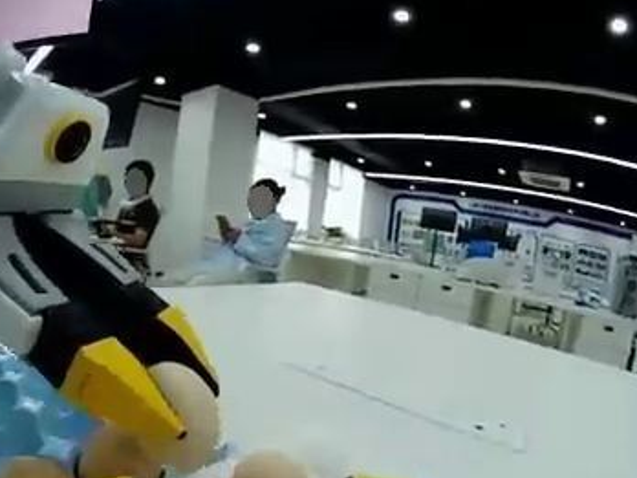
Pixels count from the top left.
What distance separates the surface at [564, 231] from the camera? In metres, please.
around 6.13m
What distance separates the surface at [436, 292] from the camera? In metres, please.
around 2.61m
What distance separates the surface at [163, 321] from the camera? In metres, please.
around 0.17m
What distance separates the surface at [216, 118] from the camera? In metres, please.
around 4.21m
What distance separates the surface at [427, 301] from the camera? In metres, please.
around 2.63m
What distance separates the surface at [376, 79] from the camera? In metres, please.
around 4.14m
